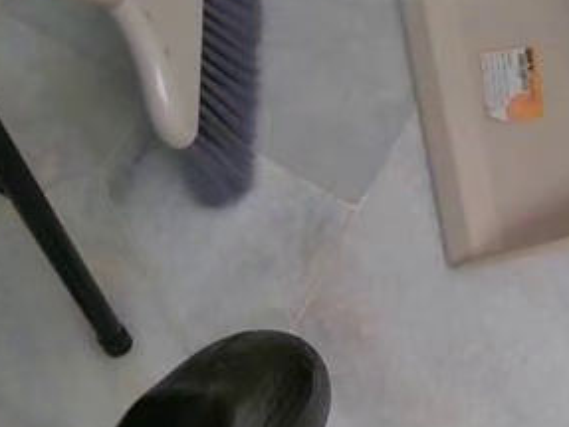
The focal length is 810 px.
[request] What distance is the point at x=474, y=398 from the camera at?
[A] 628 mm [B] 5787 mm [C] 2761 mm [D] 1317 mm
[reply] A
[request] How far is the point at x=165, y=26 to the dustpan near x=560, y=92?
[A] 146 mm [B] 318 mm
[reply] B
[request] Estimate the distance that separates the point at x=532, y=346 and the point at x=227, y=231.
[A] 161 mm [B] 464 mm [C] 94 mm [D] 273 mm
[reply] D
